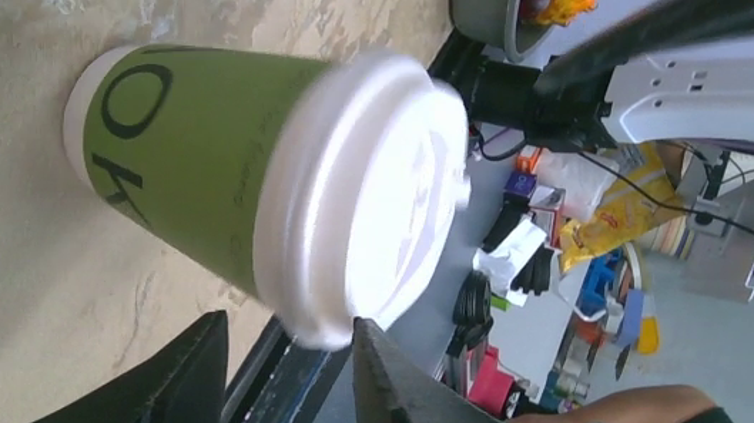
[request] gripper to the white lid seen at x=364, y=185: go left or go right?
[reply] Right
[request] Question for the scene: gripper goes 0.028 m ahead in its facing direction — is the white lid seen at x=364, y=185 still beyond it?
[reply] No
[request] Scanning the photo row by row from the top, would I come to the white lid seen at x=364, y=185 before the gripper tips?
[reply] Yes
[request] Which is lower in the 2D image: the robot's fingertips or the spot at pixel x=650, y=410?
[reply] The spot at pixel x=650, y=410
